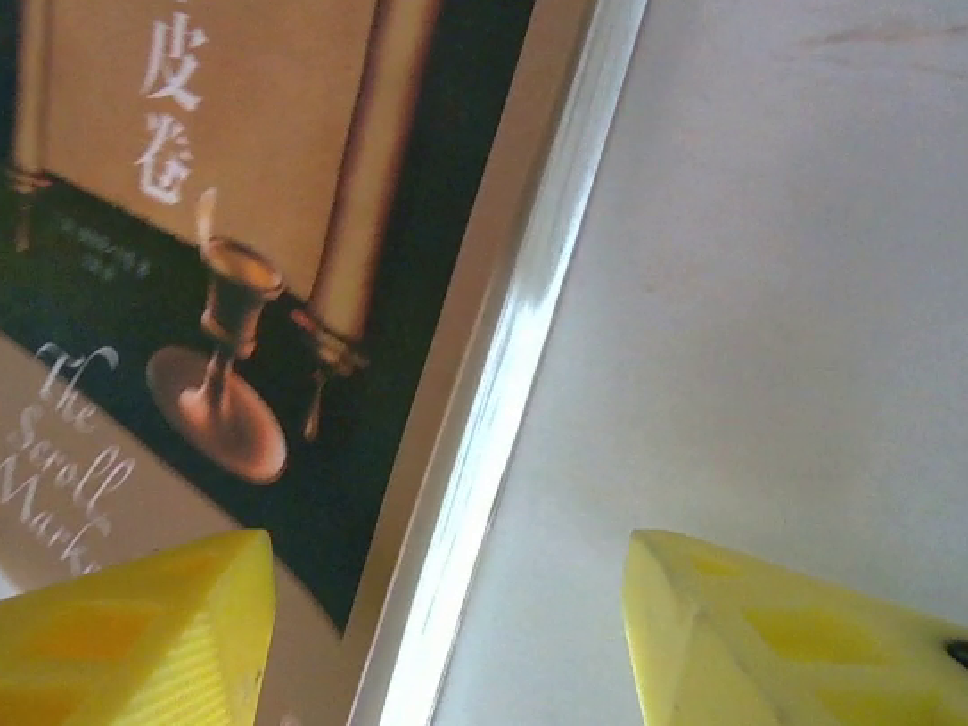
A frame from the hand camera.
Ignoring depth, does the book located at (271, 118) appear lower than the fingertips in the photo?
no
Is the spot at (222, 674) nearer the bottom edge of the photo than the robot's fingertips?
yes
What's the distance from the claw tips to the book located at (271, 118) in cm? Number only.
7.1
